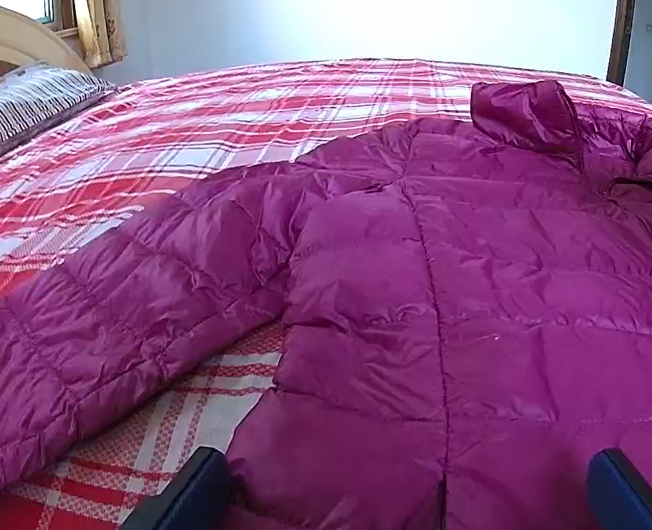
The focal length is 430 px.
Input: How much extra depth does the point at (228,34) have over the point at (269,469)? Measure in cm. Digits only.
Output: 189.2
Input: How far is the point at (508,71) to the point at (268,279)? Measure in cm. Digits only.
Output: 112.6
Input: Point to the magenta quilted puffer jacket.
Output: (507,319)
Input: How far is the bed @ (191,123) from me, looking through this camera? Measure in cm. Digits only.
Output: 59.8
